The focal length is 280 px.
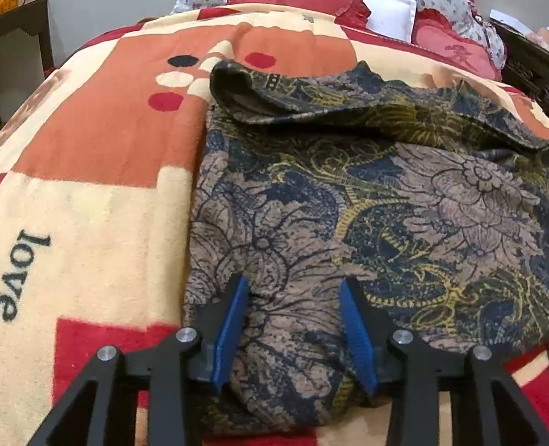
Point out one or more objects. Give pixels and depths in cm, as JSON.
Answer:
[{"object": "garment", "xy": [392, 211], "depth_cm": 14.3}, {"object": "blanket", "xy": [93, 158], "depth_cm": 14.8}]

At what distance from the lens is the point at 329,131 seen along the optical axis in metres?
0.176

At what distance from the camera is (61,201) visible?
125 mm

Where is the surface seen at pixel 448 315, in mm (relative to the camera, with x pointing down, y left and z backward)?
(44, -80, -103)

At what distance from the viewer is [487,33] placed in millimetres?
669

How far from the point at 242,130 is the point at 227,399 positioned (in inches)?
5.70

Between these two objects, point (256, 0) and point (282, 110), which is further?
point (256, 0)

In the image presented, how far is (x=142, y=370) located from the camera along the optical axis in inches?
2.67

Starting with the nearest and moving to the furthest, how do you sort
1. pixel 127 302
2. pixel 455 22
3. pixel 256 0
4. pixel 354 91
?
pixel 127 302, pixel 354 91, pixel 256 0, pixel 455 22

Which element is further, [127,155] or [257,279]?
[127,155]

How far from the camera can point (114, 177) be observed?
144mm

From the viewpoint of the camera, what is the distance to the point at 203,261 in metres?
0.114

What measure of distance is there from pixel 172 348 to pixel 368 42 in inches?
15.51

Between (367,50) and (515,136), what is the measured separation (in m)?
0.216

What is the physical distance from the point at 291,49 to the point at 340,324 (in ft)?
0.909

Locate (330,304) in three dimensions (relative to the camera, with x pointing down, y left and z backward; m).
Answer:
(0.034, -0.023, -0.108)

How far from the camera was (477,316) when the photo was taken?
10.0cm

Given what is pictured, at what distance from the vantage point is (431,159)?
17.4 centimetres
